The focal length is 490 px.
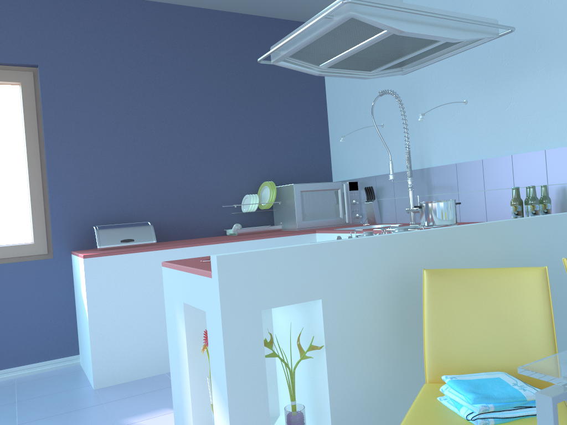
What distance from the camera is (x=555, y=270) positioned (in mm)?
2179

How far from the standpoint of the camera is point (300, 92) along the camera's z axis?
416cm

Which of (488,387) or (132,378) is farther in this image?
(132,378)

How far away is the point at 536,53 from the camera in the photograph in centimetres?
259

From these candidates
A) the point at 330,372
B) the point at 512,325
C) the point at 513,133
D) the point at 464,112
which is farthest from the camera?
the point at 464,112

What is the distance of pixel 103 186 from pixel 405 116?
2151mm

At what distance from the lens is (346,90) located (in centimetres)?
403

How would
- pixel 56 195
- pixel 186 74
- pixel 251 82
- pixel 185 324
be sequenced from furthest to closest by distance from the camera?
1. pixel 251 82
2. pixel 186 74
3. pixel 56 195
4. pixel 185 324

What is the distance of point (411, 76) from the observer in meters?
3.38

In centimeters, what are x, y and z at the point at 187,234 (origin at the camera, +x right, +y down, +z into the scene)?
(-71, 16, 364)

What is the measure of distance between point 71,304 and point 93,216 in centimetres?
60

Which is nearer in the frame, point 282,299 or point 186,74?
point 282,299

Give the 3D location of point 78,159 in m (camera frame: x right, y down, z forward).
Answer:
(-1.37, -0.36, 3.29)

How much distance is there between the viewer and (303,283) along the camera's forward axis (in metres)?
1.54

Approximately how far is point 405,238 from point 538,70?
149cm

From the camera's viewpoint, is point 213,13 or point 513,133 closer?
point 513,133

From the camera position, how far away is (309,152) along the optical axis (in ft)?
13.7

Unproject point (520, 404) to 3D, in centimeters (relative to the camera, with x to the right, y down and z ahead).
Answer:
(56, 45, 115)

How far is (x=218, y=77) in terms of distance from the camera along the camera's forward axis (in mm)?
3798

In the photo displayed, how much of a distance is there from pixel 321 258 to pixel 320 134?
2.79 m

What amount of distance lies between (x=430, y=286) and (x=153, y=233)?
7.07ft

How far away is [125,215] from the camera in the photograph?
3424mm

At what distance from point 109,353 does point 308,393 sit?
153 cm
